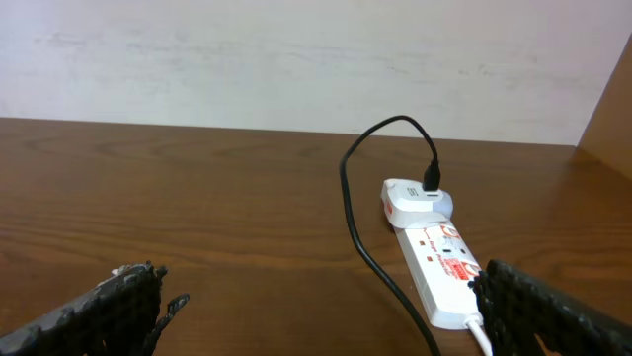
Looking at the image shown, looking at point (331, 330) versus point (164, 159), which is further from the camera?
point (164, 159)

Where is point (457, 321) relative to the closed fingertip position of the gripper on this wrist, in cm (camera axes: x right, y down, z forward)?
(12.4, 9.0, 17.8)

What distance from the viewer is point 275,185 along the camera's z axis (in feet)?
1.510

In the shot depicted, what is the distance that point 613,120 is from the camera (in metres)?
0.589

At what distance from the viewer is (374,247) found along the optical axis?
1.183 feet

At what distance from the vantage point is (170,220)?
0.379 metres

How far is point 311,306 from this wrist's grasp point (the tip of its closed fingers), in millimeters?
212

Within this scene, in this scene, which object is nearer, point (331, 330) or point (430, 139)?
point (331, 330)

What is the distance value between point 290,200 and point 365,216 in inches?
3.98

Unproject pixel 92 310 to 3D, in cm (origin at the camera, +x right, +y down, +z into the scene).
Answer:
(-4.8, 2.9, 7.0)

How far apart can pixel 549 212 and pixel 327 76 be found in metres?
0.406

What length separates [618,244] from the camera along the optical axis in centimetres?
39.8

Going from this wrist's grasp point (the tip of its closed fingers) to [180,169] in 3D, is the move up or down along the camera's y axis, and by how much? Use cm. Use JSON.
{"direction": "up", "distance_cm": 4.5}

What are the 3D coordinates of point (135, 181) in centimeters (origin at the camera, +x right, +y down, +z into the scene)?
(-24.8, 0.7, 44.6)

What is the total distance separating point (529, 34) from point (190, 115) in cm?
62.7

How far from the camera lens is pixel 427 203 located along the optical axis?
34.5cm

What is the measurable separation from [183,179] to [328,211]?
0.703 feet

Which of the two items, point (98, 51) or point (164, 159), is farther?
point (98, 51)

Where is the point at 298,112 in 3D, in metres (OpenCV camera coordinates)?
(-0.027, -0.122, 0.612)

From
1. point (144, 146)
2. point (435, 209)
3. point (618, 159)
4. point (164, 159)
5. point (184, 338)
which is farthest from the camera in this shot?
point (618, 159)

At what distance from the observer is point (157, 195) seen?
0.421 m

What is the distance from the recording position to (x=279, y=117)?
615mm

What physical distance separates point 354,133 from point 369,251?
0.327m

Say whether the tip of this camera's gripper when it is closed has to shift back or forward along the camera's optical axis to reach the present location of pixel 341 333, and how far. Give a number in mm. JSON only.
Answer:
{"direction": "forward", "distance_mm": 174}

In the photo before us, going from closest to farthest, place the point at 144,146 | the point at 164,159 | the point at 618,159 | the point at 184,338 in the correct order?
the point at 184,338 → the point at 164,159 → the point at 144,146 → the point at 618,159

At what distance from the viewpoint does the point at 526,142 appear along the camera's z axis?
659 millimetres

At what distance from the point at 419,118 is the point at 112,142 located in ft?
1.835
